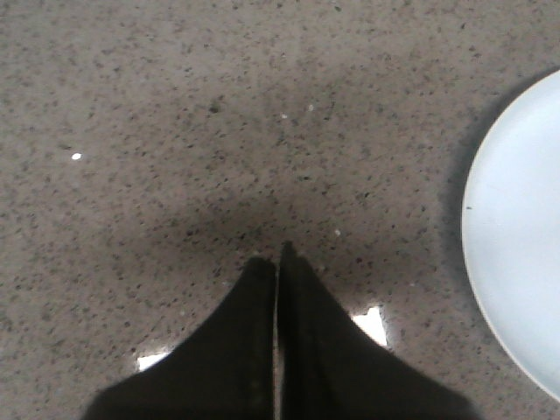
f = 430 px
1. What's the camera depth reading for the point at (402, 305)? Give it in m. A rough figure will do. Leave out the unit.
0.22
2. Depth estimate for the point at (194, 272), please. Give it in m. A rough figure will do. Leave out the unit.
0.23
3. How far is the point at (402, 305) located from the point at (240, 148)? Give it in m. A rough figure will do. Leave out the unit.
0.12
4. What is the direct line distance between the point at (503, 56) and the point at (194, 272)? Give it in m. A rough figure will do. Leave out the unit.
0.20
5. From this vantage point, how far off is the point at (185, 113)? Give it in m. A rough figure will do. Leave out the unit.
0.24
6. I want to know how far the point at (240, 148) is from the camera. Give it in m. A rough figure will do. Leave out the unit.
0.23
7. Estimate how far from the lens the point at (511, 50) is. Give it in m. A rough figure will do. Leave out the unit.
0.24
